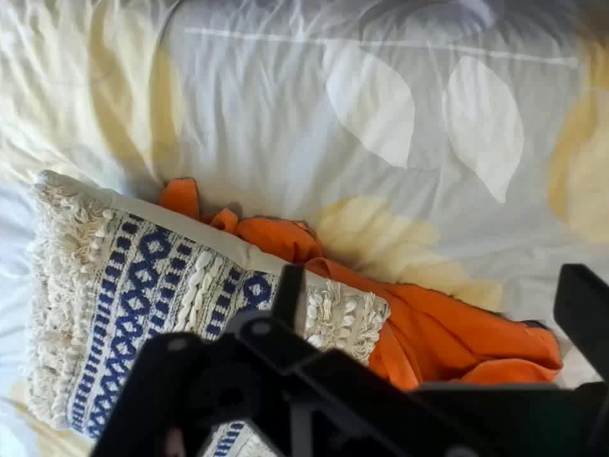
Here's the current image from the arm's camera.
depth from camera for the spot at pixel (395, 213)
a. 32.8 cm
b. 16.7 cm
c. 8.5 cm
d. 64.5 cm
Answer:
d
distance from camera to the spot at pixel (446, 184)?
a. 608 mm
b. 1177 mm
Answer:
a
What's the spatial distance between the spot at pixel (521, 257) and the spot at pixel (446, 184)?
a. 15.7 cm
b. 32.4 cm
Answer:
a
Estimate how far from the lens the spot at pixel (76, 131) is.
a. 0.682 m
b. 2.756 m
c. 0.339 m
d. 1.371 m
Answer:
a
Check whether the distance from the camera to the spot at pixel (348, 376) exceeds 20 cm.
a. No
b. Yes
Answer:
a
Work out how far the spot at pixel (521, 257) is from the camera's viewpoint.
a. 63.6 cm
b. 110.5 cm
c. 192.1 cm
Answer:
a
